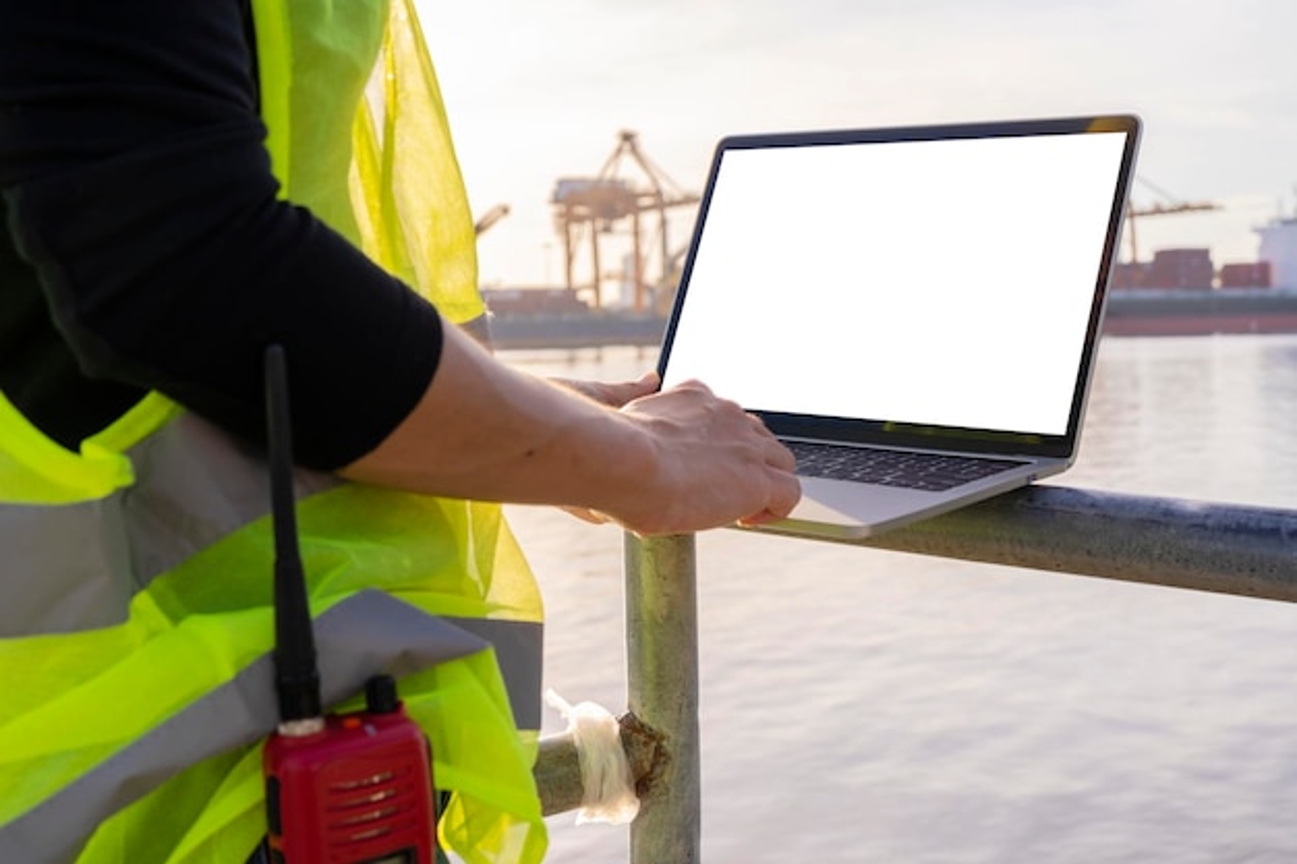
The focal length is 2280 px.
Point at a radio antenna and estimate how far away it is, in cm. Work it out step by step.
Position in the image: (286, 556)
Edge pixels: (274, 344), (299, 717)
Size in pixels = √((299 − 274)² + (717 − 344)²) = 374 px
True size ≈ 16.1 cm
Depth = focal length × true size / size in pixels = 2280 × 16.1 / 374 = 98.1 cm
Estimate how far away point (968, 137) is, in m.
1.521
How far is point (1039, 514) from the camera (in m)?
1.291
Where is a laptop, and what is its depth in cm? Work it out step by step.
Position in the image: (904, 305)
Edge pixels: (664, 384), (1123, 210)
Size in pixels = √((1123 − 664)² + (384 − 210)²) = 491 px
True size ≈ 32.0 cm
Depth = focal length × true size / size in pixels = 2280 × 32.0 / 491 = 148.6 cm
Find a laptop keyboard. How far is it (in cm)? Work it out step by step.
Position in the image: (894, 467)
Edge pixels: (794, 454), (1014, 467)
Size in pixels = √((1014 − 794)² + (467 − 454)²) = 220 px
True size ≈ 13.3 cm
Depth = focal length × true size / size in pixels = 2280 × 13.3 / 220 = 137.8 cm
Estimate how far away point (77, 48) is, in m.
0.930
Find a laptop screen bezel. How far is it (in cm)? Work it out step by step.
Position in the image: (910, 429)
Edge pixels: (657, 363), (1117, 239)
Size in pixels = √((1117 − 657)² + (363 − 239)²) = 476 px
True size ≈ 30.1 cm
Depth = focal length × true size / size in pixels = 2280 × 30.1 / 476 = 144.2 cm
